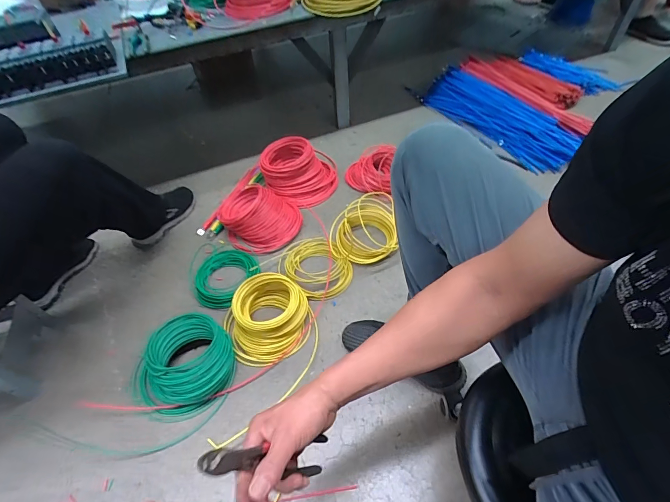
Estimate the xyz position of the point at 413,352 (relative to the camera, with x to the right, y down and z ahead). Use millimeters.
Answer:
(95, 123, 430)

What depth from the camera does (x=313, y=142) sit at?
4.590 feet

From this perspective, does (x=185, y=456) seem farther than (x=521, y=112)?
No

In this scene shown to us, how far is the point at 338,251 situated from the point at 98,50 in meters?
0.817

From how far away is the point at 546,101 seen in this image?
4.620 feet

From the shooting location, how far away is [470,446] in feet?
1.743

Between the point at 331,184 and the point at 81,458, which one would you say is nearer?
the point at 81,458

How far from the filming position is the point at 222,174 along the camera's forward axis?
1317mm

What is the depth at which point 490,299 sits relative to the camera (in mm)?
412

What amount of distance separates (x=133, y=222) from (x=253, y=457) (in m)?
0.783

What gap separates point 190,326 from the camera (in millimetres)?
838

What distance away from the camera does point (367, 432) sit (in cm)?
73.7

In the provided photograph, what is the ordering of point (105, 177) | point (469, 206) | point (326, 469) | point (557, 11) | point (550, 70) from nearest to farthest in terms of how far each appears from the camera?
point (469, 206), point (326, 469), point (105, 177), point (550, 70), point (557, 11)

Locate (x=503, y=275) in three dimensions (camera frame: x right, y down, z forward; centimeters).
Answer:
(18.6, 2.7, 39.3)

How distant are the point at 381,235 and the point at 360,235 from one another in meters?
0.067

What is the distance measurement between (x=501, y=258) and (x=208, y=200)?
107.7 centimetres

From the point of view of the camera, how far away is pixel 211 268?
1.030 meters

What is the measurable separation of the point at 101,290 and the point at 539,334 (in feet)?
3.515

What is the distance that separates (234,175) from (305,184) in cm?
32.0

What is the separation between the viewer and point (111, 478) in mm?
713

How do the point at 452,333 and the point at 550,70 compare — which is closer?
the point at 452,333

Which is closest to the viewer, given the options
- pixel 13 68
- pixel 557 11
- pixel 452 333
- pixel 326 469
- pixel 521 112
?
pixel 452 333

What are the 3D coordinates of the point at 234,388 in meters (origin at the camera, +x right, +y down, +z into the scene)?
(-0.225, 0.308, 0.797)
